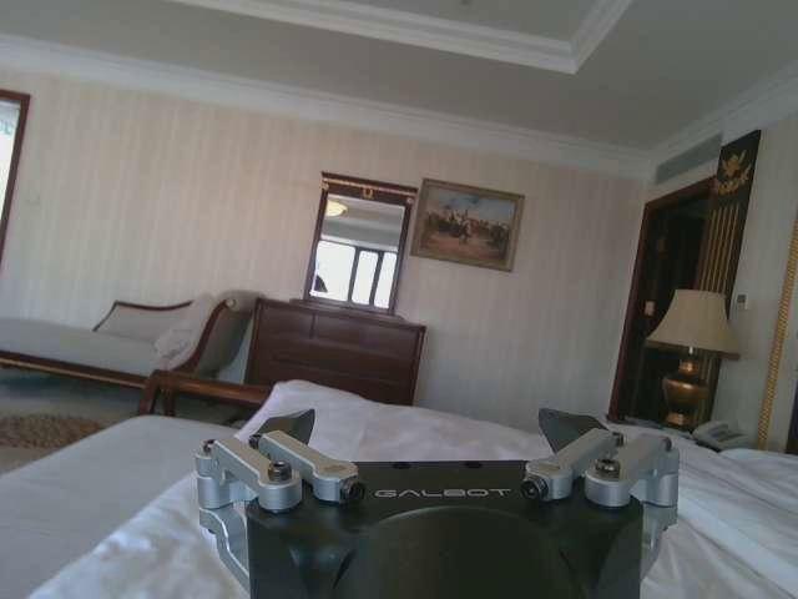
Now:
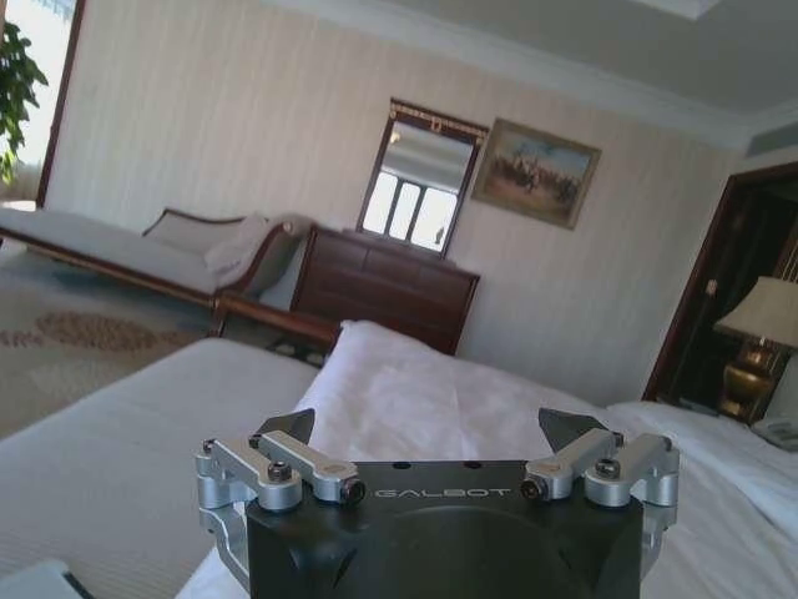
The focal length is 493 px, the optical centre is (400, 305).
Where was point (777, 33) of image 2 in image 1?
[644, 78]
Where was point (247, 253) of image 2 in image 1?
[194, 334]
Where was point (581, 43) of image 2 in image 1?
[486, 104]
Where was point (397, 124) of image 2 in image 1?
[330, 194]
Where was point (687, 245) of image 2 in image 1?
[620, 271]
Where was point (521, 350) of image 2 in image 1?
[481, 394]
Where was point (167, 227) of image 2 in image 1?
[118, 320]
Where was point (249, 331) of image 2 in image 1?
[206, 411]
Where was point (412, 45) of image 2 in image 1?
[336, 124]
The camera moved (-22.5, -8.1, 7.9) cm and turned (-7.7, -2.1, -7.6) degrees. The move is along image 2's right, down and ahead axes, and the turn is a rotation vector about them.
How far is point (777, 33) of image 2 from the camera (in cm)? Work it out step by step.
In image 1: (644, 78)
Lens distortion: small
Corrected for the turn = (644, 78) rotated by (7.7, 2.1, 7.6) degrees = (721, 26)
Disparity in x = 721 − 777 = -56 px
Pixels from centre = 721 − 400 = 321 px
Depth = (focal length × move right − pixels from centre × move ahead) / disparity = (493 × (-22.5) − 321 × 7.9) / (-56) = (-11092.5 − 2535.9) / (-56) = -13628.4 / (-56) = 243.4 cm
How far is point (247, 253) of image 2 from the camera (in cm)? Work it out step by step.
In image 1: (194, 334)
Lens distortion: small
Corrected for the turn = (194, 334) rotated by (7.7, 2.1, 7.6) degrees = (216, 242)
Disparity in x = 216 − 247 = -31 px
Pixels from centre = 216 − 400 = -184 px
Depth = (focal length × move right − pixels from centre × move ahead) / disparity = (493 × (-22.5) − (-184) × 7.9) / (-31) = (-11092.5 − (-1453.6)) / (-31) = -9638.9 / (-31) = 310.9 cm
